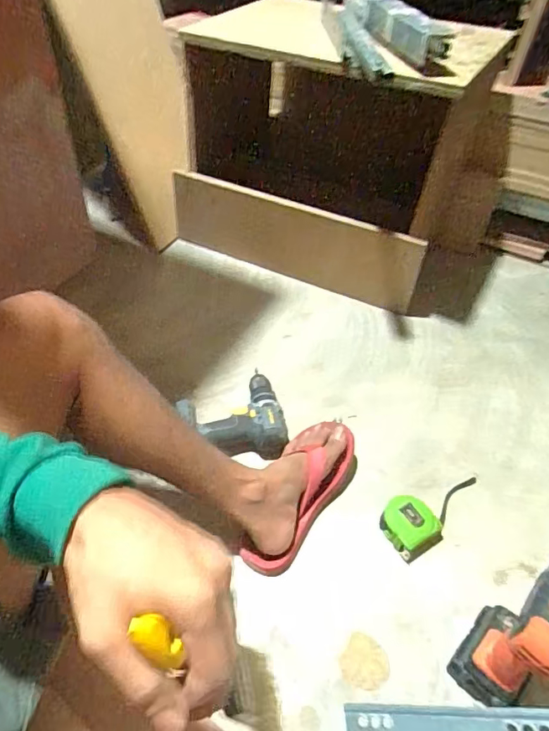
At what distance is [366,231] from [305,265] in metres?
0.21

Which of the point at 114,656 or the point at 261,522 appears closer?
the point at 114,656

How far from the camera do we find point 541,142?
1103mm

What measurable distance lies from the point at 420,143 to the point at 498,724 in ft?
2.80

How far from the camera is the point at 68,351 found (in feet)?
1.72

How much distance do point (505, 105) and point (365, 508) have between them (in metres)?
0.88

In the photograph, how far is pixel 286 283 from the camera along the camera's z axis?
1153 millimetres

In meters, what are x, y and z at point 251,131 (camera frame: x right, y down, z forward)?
(-0.051, -0.516, 1.076)

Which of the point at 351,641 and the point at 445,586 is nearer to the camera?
the point at 351,641

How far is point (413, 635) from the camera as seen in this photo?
0.69m

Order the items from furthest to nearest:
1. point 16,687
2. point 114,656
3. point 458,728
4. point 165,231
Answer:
point 165,231 > point 16,687 > point 458,728 > point 114,656

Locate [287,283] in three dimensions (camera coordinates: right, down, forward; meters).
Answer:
(0.027, -0.192, 1.152)

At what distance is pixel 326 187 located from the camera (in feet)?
3.56

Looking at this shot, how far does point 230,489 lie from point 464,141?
34.68 inches

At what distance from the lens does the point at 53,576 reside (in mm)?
494

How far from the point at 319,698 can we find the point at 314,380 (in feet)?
1.74

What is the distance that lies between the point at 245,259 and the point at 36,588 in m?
0.92

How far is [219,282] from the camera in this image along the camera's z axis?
45.84 inches

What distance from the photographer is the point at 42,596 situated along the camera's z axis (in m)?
0.49

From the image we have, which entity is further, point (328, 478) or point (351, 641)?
point (328, 478)

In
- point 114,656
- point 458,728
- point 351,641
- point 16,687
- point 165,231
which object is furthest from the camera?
point 165,231

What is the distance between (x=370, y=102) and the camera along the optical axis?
850mm

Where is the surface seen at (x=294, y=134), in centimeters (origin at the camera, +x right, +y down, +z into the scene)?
(4.0, -48.7, 103.7)
